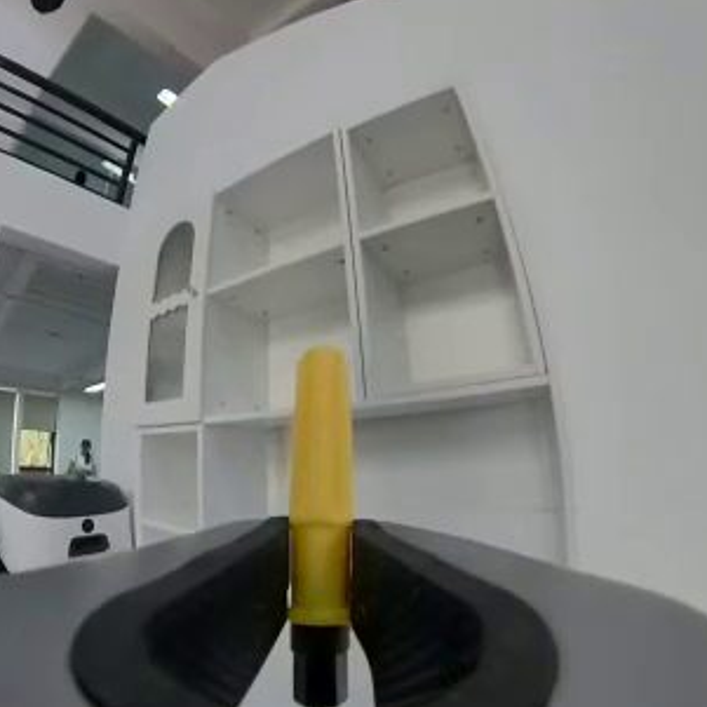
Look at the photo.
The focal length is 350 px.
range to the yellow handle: 123 mm
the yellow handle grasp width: 20 mm
